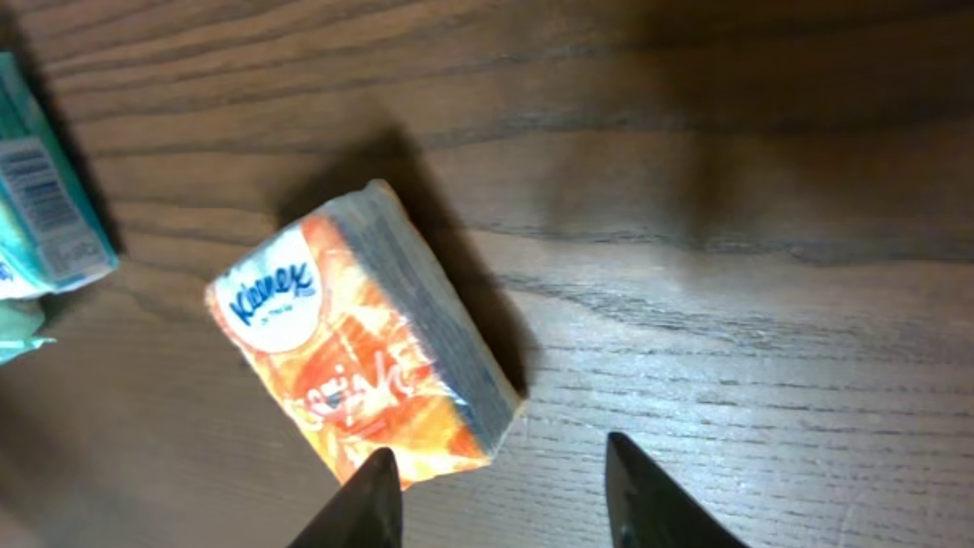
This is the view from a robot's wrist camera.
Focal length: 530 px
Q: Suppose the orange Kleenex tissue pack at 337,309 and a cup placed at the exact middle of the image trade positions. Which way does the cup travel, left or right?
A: left
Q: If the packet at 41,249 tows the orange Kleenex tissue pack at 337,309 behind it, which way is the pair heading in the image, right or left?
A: left
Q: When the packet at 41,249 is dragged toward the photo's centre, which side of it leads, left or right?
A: right
